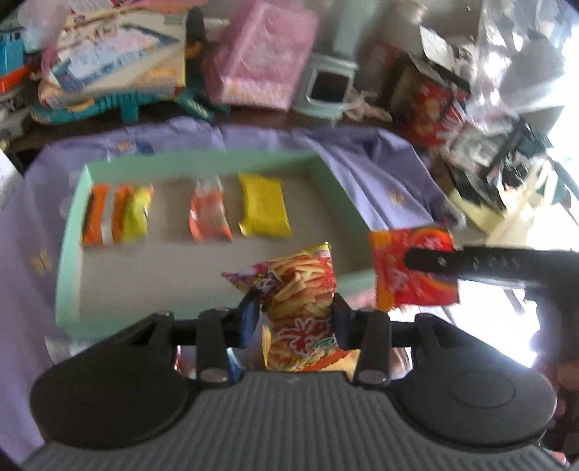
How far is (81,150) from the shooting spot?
14.52 inches

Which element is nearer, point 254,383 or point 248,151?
point 254,383

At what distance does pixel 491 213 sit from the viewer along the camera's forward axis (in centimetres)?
59.6

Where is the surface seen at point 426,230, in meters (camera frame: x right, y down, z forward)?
(0.121, -0.001, 0.220)

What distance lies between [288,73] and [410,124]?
0.47 meters

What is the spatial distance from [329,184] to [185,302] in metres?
0.28

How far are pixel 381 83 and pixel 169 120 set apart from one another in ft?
2.51

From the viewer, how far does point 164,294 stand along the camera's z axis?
27.2 cm

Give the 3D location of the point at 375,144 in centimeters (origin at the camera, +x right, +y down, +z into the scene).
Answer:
(20.0, -20.8, 59.6)

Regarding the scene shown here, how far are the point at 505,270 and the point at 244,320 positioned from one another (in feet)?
0.45

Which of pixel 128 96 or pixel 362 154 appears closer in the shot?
pixel 128 96

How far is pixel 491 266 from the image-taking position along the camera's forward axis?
118 mm

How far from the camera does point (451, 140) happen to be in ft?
2.51

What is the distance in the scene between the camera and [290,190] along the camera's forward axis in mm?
443

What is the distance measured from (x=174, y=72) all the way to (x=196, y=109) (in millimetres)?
96

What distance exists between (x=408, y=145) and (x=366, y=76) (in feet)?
1.65

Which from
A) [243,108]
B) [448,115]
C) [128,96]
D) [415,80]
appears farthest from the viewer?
[415,80]

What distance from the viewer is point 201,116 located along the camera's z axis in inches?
19.71

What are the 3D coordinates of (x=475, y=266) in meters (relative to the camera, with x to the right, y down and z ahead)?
(0.104, 0.020, 0.126)

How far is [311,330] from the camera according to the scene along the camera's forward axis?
13.0 centimetres

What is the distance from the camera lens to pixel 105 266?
0.876 feet

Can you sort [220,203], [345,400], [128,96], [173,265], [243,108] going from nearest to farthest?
[345,400] → [173,265] → [220,203] → [128,96] → [243,108]

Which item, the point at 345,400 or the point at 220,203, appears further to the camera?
the point at 220,203
